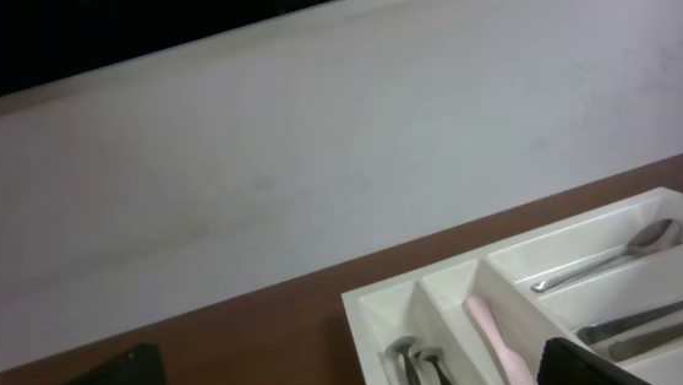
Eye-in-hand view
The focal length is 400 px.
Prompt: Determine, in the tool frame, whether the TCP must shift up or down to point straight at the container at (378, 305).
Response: down

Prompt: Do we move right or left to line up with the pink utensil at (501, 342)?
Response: right

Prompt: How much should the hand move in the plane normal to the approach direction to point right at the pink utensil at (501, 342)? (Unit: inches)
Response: right by 5.8; down by 8.5

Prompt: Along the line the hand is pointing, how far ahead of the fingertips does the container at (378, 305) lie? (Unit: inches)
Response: 12.1

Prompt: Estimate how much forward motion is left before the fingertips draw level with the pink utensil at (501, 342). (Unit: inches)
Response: 9.3

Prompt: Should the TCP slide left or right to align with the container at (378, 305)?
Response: right

